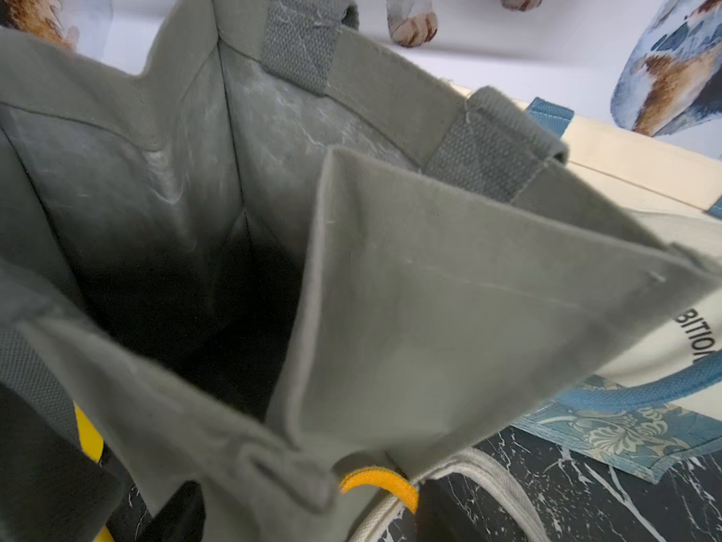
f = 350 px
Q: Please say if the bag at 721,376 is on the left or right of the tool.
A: It's right for the bag at 721,376.
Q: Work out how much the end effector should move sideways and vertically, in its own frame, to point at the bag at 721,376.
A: The gripper should go 28.1 centimetres right and 6.1 centimetres down.
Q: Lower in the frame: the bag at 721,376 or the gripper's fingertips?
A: The gripper's fingertips are lower in the frame.
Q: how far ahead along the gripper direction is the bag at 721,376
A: Something like 12.8 centimetres.
